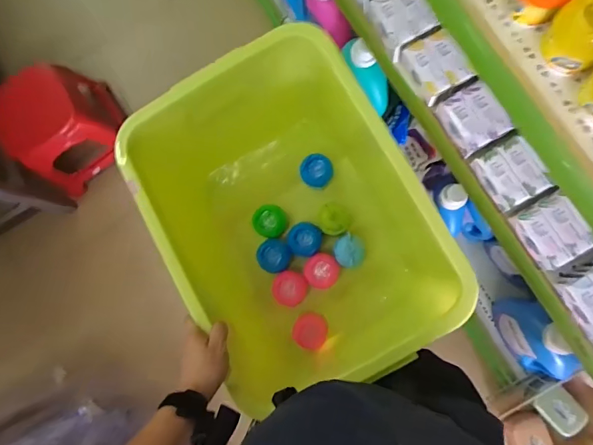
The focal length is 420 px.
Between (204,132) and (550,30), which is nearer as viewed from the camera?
(550,30)

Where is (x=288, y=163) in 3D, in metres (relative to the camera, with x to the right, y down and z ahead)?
(-0.016, -0.120, 0.853)

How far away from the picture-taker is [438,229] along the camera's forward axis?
0.578 metres

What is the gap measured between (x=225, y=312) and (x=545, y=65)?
652 mm

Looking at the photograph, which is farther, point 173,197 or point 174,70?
point 174,70

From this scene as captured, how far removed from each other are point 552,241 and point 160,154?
24.91 inches

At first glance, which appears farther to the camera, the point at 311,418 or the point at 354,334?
the point at 354,334

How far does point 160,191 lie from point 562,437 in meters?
1.069

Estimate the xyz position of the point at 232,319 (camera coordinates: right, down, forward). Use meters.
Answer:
(-0.126, 0.191, 0.827)

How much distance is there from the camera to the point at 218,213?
2.644ft

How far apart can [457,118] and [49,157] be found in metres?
1.114

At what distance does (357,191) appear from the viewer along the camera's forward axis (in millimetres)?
886

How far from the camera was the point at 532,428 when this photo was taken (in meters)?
0.992

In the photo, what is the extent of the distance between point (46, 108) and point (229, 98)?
0.729 metres

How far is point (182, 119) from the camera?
666 mm

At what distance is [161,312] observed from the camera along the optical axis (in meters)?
1.923

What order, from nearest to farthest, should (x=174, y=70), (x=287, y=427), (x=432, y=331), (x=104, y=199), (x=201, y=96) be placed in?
(x=287, y=427) < (x=432, y=331) < (x=201, y=96) < (x=104, y=199) < (x=174, y=70)

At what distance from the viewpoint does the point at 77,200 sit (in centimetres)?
145.3

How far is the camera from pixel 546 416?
3.241 feet

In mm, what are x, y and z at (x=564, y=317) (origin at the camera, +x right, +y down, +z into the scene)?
(448, 158, 699)

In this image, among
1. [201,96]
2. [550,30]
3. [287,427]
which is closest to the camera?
[287,427]

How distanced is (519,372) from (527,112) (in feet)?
2.748

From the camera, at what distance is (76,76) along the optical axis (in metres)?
1.226
